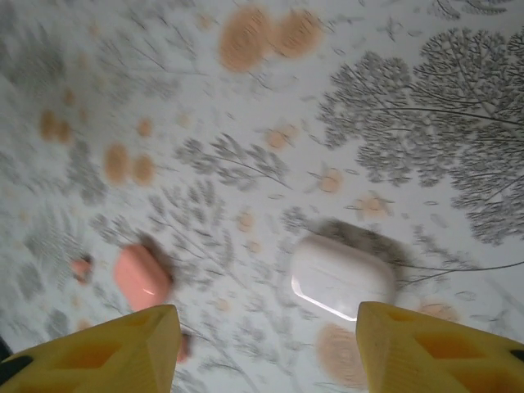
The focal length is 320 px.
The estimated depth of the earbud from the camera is 327 millimeters.
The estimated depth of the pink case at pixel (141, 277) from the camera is 259 millimeters.
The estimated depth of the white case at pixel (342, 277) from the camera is 170 millimeters.
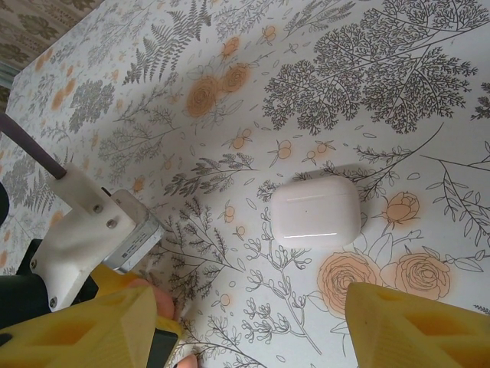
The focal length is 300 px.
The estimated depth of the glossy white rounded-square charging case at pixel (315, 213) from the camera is 186 millimeters.
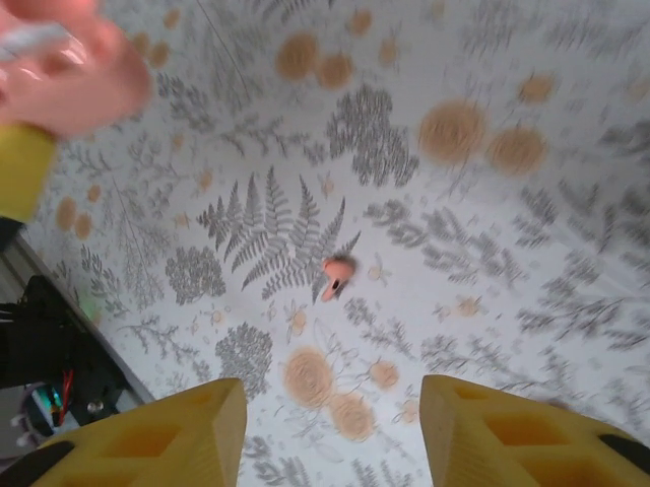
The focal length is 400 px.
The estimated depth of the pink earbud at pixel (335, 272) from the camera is 269 millimeters.
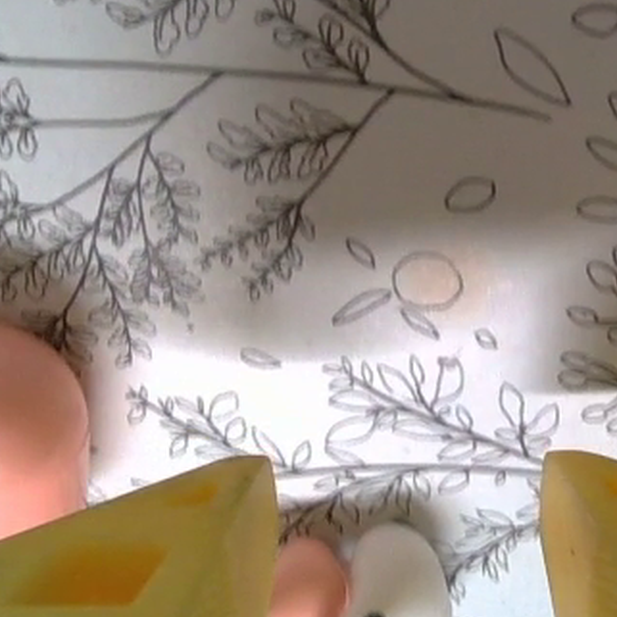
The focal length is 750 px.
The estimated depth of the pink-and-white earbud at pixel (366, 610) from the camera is 115 millimeters.
